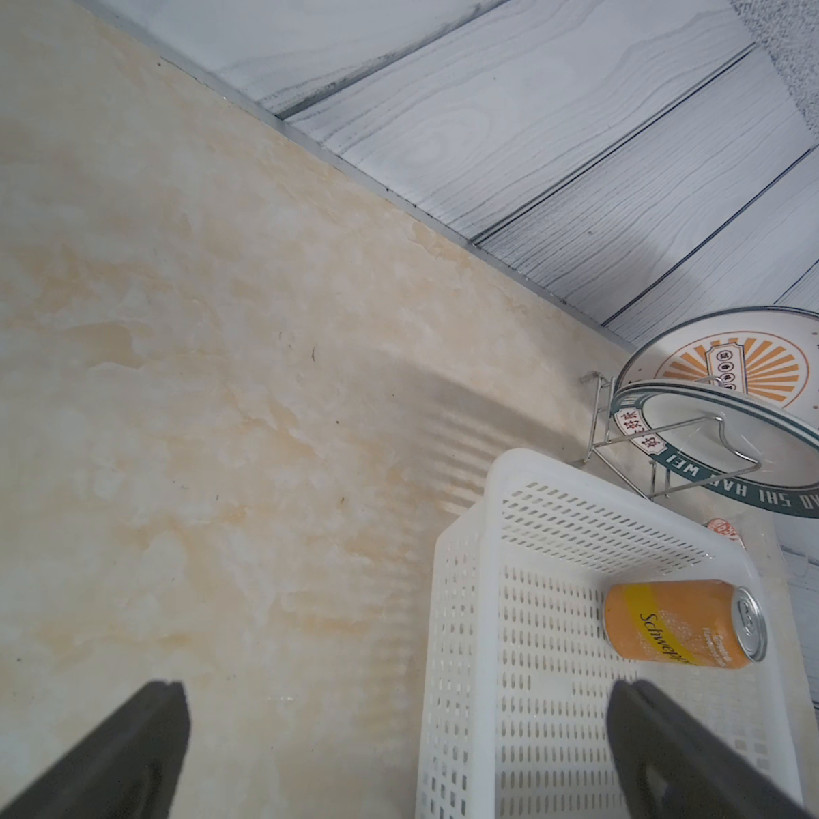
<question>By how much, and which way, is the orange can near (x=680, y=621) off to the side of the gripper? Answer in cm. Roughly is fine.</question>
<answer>24 cm right or so.</answer>
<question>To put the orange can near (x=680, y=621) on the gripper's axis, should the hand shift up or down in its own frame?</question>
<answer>In the gripper's frame, the vertical direction toward the orange can near (x=680, y=621) is down.</answer>
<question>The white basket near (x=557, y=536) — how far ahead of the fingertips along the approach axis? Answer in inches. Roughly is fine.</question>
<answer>9 in or so.</answer>
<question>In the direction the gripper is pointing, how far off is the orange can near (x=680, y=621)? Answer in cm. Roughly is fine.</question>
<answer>Looks like 20 cm.</answer>
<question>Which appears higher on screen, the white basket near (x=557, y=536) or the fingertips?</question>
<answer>The white basket near (x=557, y=536) is higher in the camera image.</answer>
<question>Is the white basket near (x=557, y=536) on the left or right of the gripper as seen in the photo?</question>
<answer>Right, judging by the image.</answer>
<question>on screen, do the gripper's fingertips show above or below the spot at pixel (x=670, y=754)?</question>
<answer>In the picture, the gripper's fingertips are above the spot at pixel (x=670, y=754).</answer>
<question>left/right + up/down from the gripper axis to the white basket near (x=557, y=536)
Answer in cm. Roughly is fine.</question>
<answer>The gripper should go 14 cm right and 16 cm down.</answer>
